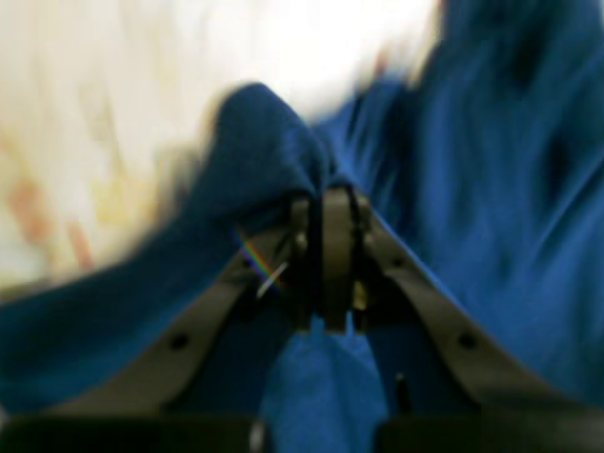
true distance the spot at pixel (333, 50) to the spot at pixel (97, 174): 13.1 centimeters
nearest to cam (the spot at pixel (333, 50)|the spot at pixel (189, 341)): the spot at pixel (189, 341)
estimated 3D distance, the spot at pixel (305, 33) to the spot at pixel (20, 132): 13.5 centimeters
the spot at pixel (90, 429) distance from viewpoint: 4.0 centimeters
real distance the spot at pixel (90, 429) to the spot at pixel (189, 341): 2.5 centimeters
